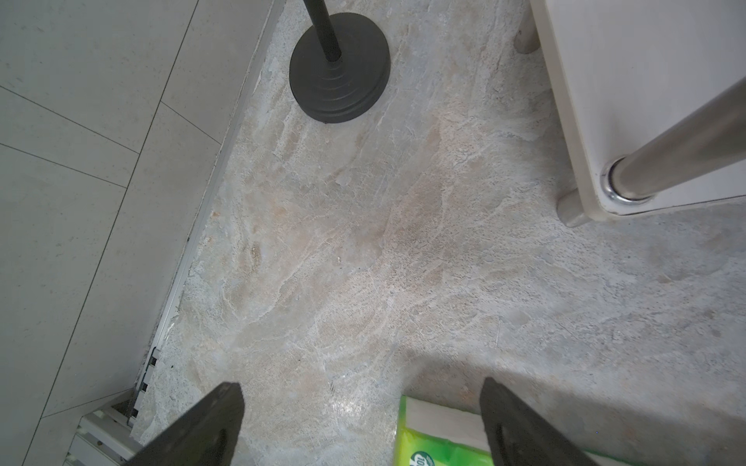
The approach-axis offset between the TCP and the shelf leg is 9 cm.
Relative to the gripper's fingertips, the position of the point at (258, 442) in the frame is lower.
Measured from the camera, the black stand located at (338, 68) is 27 cm away.
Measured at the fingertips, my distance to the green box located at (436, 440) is 11 cm.
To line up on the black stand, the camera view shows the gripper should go up.
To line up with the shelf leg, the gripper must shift right.
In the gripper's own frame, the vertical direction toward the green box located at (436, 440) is down.
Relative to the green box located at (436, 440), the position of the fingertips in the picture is higher.
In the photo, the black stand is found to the left of the gripper.
